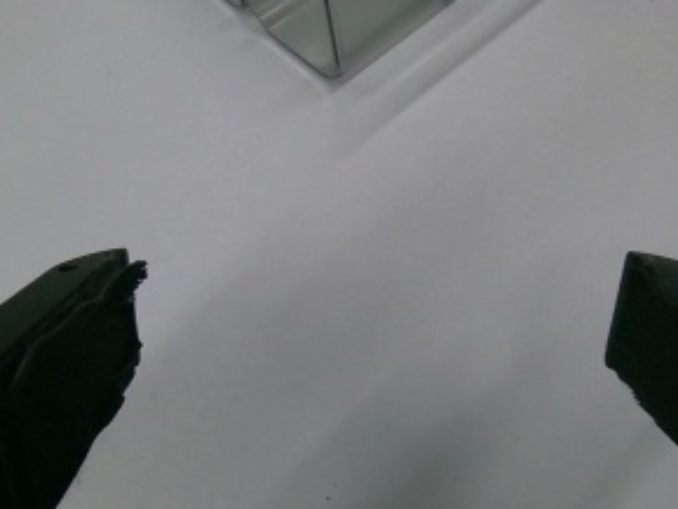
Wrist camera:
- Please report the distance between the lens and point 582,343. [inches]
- 5.6 inches
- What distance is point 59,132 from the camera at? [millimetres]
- 203 millimetres
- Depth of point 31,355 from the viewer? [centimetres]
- 6.4 centimetres
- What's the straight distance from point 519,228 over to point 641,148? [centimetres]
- 5.0 centimetres
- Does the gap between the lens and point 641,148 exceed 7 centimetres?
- Yes
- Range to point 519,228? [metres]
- 0.160 metres
